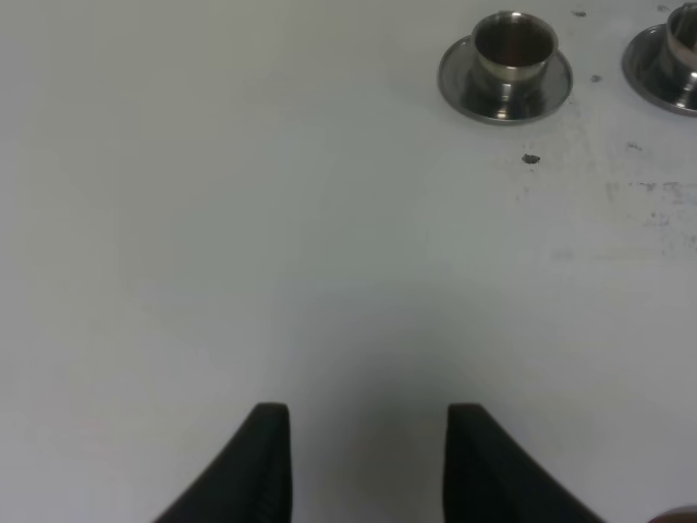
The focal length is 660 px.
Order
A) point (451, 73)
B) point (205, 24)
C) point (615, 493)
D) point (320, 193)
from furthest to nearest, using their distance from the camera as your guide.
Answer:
point (205, 24)
point (451, 73)
point (320, 193)
point (615, 493)

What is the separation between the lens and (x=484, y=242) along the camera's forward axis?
436 mm

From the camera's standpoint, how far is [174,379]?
1.255 ft

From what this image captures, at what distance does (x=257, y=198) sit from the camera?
18.22 inches

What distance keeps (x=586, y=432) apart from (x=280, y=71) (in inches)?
14.08

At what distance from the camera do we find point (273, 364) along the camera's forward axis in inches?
15.20

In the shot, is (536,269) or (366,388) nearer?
(366,388)

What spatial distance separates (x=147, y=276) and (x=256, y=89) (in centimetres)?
18.6

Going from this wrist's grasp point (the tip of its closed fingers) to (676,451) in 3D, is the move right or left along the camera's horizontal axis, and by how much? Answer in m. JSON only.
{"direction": "right", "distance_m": 0.165}

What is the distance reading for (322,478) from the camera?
349mm

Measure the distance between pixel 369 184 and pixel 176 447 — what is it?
21.8cm

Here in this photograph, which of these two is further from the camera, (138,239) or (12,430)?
(138,239)

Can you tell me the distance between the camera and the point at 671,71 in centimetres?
50.2

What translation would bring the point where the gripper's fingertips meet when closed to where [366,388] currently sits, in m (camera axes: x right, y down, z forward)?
(0.003, 0.040, 0.251)

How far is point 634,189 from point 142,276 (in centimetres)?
33.7

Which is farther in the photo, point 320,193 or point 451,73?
point 451,73

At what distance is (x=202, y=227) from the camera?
449mm

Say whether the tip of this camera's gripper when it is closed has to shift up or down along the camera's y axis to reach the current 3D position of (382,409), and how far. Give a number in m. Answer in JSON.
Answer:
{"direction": "down", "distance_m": 0.050}

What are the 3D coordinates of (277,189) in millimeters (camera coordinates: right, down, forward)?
(-55, -54, 468)

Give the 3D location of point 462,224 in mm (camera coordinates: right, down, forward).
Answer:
(73, -27, 445)

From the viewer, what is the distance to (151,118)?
0.511 metres

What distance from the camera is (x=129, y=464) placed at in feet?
1.158

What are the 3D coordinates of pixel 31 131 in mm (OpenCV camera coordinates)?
(-247, -102, 509)

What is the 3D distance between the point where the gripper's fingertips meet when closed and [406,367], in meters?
0.262

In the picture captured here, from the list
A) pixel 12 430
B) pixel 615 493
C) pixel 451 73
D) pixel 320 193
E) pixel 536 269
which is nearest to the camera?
pixel 615 493

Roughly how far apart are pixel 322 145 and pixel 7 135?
0.791 ft

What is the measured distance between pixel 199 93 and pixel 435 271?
0.807 ft
